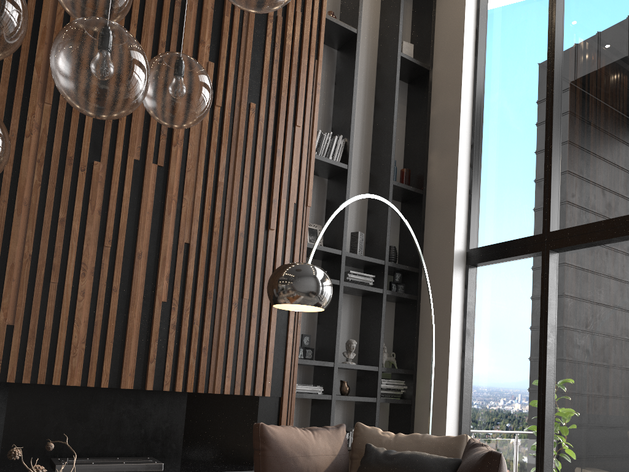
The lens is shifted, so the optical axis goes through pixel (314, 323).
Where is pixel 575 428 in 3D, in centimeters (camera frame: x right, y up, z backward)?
(202, -81, -416)

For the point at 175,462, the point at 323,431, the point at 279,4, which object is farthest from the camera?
the point at 175,462

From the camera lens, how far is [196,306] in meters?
3.97

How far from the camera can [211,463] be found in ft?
13.7

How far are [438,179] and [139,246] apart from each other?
310 cm

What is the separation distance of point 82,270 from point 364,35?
396 cm

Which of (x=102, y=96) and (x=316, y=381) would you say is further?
(x=316, y=381)

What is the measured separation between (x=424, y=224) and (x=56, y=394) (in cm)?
371

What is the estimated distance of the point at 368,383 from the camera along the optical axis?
5171 millimetres

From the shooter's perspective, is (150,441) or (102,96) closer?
(102,96)

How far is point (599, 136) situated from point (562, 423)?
229 cm

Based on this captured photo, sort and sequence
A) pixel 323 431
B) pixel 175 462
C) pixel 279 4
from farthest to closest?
1. pixel 175 462
2. pixel 323 431
3. pixel 279 4

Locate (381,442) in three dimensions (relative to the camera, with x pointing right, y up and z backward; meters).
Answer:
(0.43, -0.77, -3.46)

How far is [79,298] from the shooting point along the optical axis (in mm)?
3538

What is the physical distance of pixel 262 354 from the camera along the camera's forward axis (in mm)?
4243

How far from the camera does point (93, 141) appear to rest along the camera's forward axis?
3663 mm

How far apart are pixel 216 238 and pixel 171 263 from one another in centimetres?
40

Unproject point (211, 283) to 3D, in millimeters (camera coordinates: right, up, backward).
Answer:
(-773, 305, -4040)

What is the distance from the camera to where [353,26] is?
522 cm

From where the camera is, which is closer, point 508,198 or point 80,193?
point 80,193

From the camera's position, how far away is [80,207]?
11.7 feet

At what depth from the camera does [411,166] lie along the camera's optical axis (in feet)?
18.7

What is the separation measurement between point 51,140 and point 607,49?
427cm
